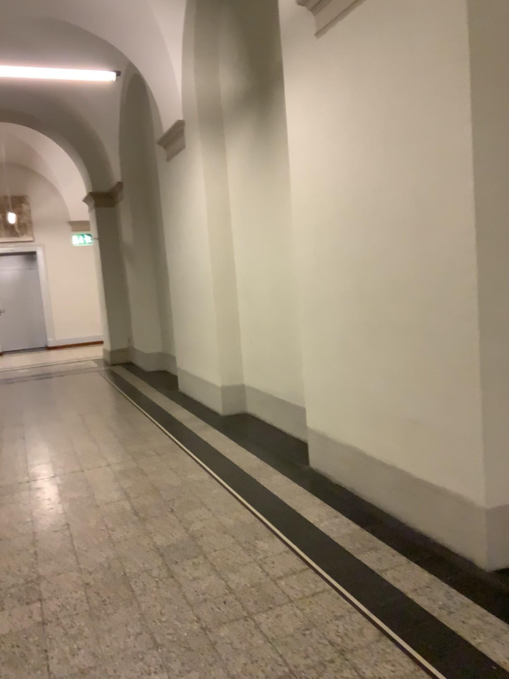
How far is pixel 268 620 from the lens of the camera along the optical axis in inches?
91.3

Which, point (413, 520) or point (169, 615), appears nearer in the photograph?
point (169, 615)

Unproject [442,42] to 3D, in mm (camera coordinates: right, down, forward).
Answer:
(838, -1281, 2500)

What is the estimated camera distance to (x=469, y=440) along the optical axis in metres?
2.57

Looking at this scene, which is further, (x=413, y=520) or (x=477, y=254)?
(x=413, y=520)

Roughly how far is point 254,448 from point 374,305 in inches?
75.1

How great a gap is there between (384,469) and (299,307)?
4.31ft

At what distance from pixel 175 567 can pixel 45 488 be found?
5.44 ft

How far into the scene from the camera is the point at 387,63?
9.31ft

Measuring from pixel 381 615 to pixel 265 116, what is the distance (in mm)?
3780

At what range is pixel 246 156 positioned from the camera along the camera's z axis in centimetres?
490

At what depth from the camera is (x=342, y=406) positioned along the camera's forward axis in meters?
3.60

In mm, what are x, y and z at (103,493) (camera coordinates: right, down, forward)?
(-1018, 1095, 3836)

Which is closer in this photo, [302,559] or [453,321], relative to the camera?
[453,321]

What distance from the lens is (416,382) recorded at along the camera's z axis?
9.53 feet

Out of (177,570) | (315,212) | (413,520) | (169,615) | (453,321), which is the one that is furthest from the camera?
(315,212)

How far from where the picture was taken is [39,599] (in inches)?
102

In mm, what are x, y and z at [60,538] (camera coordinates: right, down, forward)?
(-1093, 1172, 3211)

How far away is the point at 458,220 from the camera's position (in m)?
2.49

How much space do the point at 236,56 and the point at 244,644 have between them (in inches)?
174

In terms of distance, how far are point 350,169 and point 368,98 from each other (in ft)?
1.29

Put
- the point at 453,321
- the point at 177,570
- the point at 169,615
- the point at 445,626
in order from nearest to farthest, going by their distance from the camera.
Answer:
1. the point at 445,626
2. the point at 169,615
3. the point at 453,321
4. the point at 177,570

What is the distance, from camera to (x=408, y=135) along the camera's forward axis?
274cm
